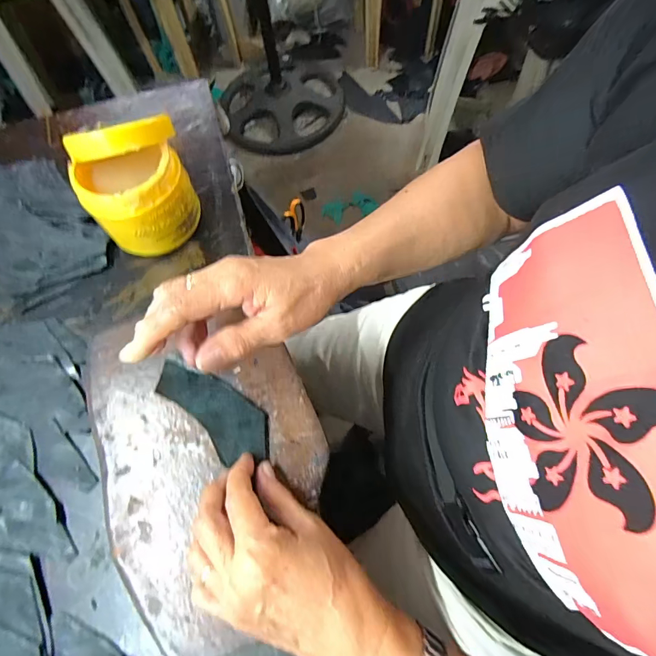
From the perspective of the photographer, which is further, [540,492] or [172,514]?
[172,514]

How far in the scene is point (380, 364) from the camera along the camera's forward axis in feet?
1.66

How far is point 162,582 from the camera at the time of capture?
28.1cm

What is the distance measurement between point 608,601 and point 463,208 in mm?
275

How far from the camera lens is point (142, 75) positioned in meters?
1.61

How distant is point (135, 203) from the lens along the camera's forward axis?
34.5cm

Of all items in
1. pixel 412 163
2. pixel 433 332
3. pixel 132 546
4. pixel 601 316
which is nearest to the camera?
pixel 601 316

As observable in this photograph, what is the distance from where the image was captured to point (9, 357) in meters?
0.37

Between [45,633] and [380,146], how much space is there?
149.9cm

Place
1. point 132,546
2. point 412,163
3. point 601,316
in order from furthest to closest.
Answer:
point 412,163 > point 132,546 > point 601,316

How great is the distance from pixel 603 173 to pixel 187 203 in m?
0.34

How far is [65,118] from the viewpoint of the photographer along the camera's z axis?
0.50 m

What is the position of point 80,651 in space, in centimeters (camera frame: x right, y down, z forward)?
(-17.5, 22.9, 28.1)

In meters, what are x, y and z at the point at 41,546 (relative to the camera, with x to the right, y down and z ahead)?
(-0.221, 0.169, 0.308)

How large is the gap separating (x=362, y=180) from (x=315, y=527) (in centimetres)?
136.4

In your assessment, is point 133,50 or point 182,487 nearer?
point 182,487

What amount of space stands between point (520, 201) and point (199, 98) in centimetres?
42.9

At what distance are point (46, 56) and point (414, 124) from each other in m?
1.41

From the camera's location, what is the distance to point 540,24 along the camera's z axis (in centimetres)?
82.7

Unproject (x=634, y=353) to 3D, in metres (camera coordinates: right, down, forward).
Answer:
(0.142, 0.012, 0.184)

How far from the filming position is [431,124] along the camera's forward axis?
1236mm

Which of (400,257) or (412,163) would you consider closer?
(400,257)

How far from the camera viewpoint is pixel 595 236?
195mm
